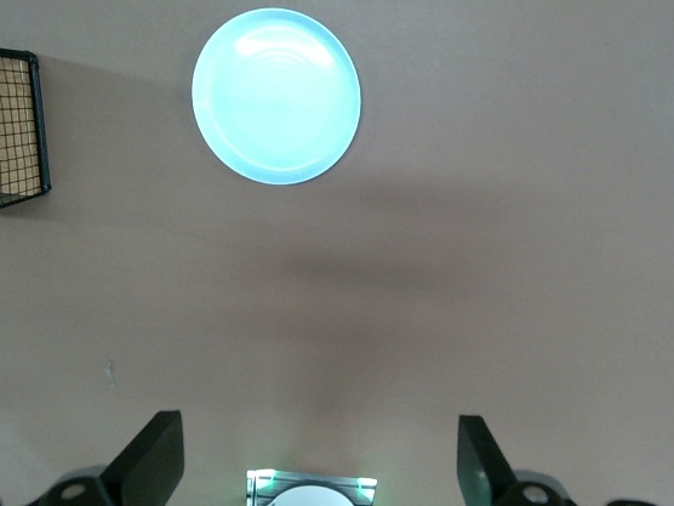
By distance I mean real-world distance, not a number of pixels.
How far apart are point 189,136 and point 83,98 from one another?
0.126 m

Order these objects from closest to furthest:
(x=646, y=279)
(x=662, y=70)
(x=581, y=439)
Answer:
(x=662, y=70) → (x=646, y=279) → (x=581, y=439)

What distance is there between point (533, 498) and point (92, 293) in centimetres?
64.0

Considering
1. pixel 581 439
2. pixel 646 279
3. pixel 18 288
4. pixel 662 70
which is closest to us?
pixel 662 70

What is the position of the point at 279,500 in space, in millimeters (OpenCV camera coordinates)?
(-85, 368, 695)

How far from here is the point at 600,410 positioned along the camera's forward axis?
0.655m

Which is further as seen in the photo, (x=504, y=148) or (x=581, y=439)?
(x=581, y=439)

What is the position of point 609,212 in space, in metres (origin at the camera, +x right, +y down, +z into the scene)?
(0.335, -0.049, 0.562)

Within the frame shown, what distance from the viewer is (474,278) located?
1.958 ft

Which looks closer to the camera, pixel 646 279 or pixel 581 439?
pixel 646 279

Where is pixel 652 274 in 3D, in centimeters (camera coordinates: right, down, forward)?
(40.8, 2.8, 58.5)

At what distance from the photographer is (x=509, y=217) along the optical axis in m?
0.569

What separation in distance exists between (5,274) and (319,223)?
41.7 cm

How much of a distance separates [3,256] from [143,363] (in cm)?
22.3

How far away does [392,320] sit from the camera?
0.621m

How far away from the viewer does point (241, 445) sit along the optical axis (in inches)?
27.52

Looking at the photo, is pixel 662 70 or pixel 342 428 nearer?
pixel 662 70

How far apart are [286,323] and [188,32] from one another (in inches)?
14.41

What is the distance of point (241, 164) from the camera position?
0.555 meters

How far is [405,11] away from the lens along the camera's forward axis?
501 mm

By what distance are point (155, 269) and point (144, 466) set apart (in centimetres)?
52.2

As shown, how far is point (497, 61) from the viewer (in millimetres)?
512

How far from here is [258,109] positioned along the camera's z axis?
53.9cm
